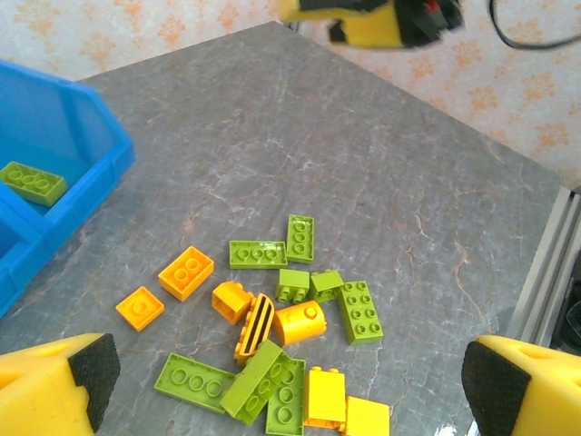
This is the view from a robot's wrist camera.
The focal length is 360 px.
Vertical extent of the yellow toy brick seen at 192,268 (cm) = 2.3
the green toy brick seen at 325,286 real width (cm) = 3.4
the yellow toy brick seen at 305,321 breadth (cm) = 3.4
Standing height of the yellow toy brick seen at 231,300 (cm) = 3.2
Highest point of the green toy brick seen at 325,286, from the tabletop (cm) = 3.2
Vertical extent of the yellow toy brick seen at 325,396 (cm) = 3.2
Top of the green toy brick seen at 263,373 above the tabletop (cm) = 5.0
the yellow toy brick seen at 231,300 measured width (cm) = 3.7
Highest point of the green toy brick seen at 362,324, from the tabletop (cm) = 2.3
